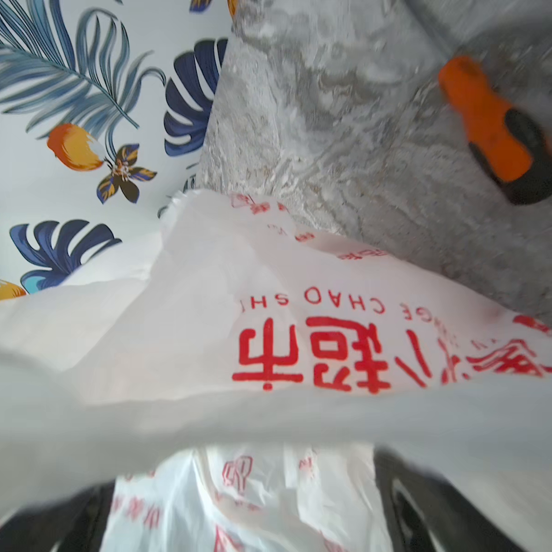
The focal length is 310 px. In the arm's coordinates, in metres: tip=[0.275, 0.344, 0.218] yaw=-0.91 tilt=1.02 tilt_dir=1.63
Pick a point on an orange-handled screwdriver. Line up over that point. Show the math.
Orange-handled screwdriver: pixel (512, 148)
Going straight down, the gripper lands at: (489, 355)
Offset right in the picture ≈ 0.023 m
Offset up in the picture ≈ 0.123 m
Picture right, in the arm's axes = (cos(yaw), sin(yaw)) = (cos(-0.91), sin(-0.91)) = (0.614, -0.790)
Picture up, in the arm's axes = (-sin(yaw), cos(yaw)) = (0.790, 0.614)
Move = offset right × picture right + offset up × picture up = 0.023 × (0.614, -0.790) + 0.123 × (0.790, 0.614) = (0.111, 0.057) m
New position = tip + move = (0.275, 0.344) + (0.111, 0.057) = (0.386, 0.401) m
Length of the move = √(0.111² + 0.057²) = 0.125 m
Lined up before moving (within 0.02 m)? 0.125 ≥ 0.02, so no
